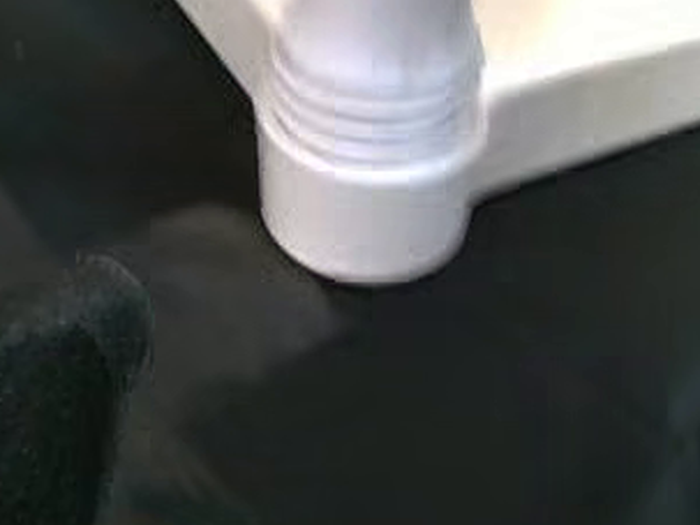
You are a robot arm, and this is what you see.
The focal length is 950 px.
3D distance between the surface at (440,521) and the round corner socket located at (361,209) (cm): 7
the surface at (673,93) compared to the round corner socket located at (361,209), nearer: round corner socket located at (361,209)
depth order the surface at (112,274) vs the surface at (35,505) - farther: surface at (112,274)
the surface at (673,93) to the surface at (24,33) straight line (cm): 19
depth to the surface at (24,33) (cm): 29
camera-to-surface at (532,186) distance (cm): 26
depth at the surface at (423,375) (cm): 21
